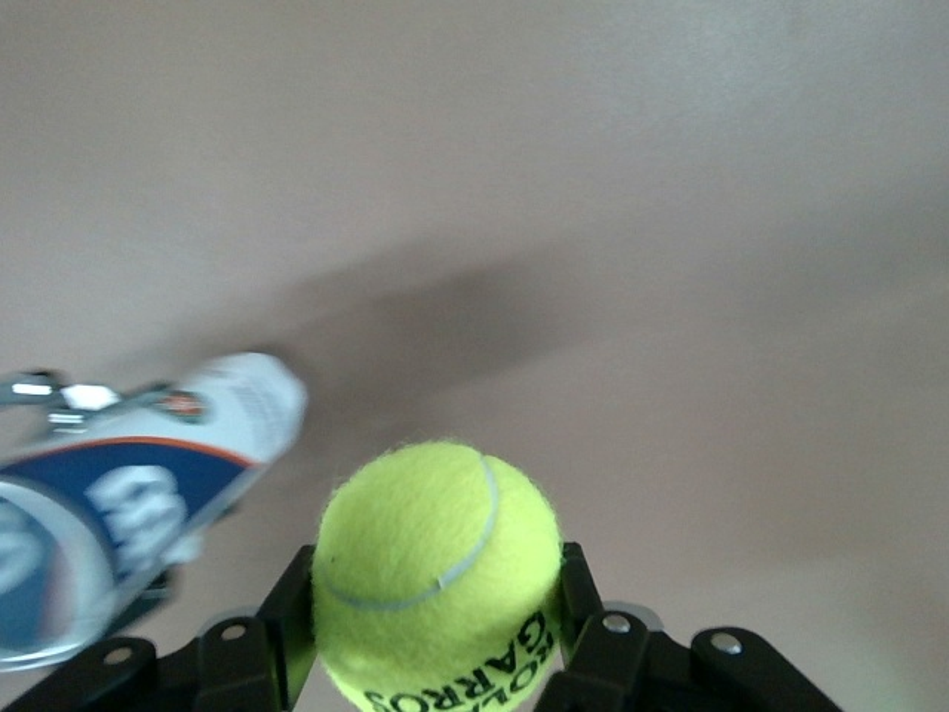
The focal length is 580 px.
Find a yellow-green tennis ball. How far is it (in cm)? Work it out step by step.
Pixel: (436, 559)
Endpoints: (313, 577), (558, 577)
Size in pixels = 558 − 313 = 245 px
Real size ≈ 5.6 cm
Distance from the camera = focal length × real size ÷ size in pixels = 580 × 5.6 ÷ 245 = 13.3 cm
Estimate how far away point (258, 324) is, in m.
0.44
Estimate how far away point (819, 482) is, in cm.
43.6
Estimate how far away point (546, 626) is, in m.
0.13
